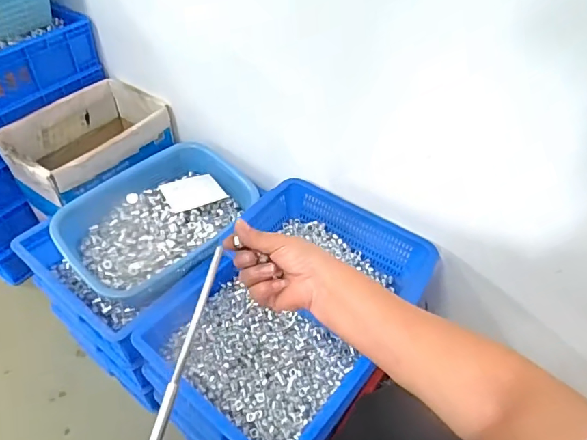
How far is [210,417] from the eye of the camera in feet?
1.999

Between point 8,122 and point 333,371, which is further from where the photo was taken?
point 8,122

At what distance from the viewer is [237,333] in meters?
0.735

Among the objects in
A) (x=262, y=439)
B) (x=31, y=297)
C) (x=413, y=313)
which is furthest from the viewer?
(x=31, y=297)

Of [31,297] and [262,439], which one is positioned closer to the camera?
[262,439]

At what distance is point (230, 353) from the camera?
2.345 ft

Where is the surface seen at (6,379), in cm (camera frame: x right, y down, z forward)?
(-60.4, 33.6, 91.6)

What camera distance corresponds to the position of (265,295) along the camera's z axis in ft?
1.541

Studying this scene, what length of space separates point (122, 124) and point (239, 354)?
0.682 meters

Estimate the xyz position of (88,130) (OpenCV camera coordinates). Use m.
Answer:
(-0.486, -0.213, 1.032)

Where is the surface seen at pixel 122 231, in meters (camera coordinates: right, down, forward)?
(-0.326, 0.023, 0.830)

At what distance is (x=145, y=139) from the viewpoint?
3.073ft

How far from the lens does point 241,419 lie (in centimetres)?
63.0

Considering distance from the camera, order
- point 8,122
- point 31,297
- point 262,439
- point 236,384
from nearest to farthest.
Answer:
point 262,439
point 236,384
point 8,122
point 31,297

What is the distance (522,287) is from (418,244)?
0.604ft

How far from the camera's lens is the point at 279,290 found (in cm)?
47.0

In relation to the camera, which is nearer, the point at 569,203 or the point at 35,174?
the point at 569,203

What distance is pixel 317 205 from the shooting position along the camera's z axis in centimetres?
82.5

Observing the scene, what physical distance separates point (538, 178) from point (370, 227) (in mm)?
281

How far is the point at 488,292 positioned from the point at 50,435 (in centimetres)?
86.6

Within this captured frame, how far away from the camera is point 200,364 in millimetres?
699

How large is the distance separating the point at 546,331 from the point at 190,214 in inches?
26.21

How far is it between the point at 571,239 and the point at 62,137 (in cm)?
102.8
